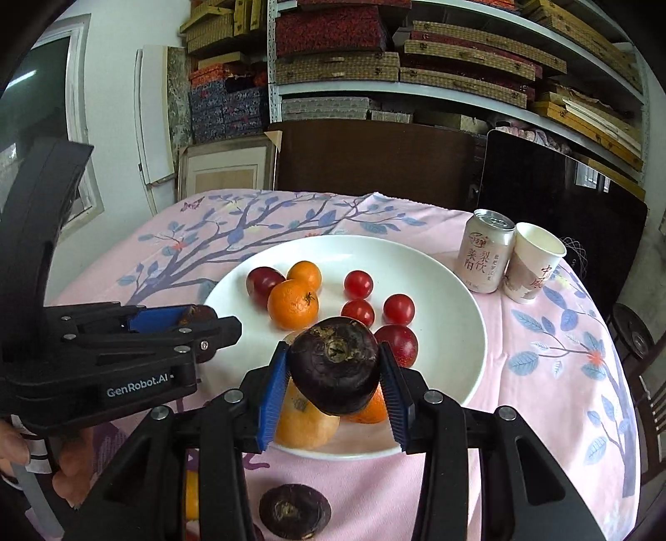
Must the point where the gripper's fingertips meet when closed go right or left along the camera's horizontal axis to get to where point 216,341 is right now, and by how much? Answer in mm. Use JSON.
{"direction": "left", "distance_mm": 68}

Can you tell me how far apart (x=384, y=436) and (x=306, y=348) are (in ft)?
0.287

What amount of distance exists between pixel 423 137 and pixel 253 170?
74.9 centimetres

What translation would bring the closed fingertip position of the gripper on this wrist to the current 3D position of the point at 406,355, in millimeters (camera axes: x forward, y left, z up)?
(49, -51, -16)

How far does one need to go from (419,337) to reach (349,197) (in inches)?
13.89

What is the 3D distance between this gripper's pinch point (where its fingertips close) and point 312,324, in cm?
9.8

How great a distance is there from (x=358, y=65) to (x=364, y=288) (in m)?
0.990

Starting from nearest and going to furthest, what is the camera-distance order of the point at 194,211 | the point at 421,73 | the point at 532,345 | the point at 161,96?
the point at 532,345
the point at 194,211
the point at 421,73
the point at 161,96

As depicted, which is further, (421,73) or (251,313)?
(421,73)

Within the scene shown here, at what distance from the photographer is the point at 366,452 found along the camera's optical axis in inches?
4.79

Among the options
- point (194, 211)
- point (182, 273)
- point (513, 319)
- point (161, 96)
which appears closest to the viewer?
point (513, 319)

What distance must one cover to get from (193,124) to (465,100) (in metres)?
1.426

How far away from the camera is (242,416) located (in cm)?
7.1

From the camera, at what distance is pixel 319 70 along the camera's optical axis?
0.779m

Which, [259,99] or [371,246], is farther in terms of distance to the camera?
[259,99]

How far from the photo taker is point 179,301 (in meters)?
0.267

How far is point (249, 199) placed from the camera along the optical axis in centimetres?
49.4

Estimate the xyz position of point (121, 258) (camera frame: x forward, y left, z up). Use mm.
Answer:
(345, 385, 45)

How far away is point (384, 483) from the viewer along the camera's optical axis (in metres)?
0.130

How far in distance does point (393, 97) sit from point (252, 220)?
3.059 ft

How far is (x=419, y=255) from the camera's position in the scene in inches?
11.12

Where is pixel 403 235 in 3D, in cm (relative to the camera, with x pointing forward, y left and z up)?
(38.0, -10.5, 7.4)

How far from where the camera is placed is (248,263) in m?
0.275

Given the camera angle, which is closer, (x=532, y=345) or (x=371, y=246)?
(x=532, y=345)

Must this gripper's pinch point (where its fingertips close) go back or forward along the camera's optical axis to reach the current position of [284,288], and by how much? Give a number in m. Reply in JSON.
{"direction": "forward", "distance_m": 0.088}

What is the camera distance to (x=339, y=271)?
0.979 feet

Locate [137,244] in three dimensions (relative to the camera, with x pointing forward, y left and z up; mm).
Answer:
(381, 376, 75)
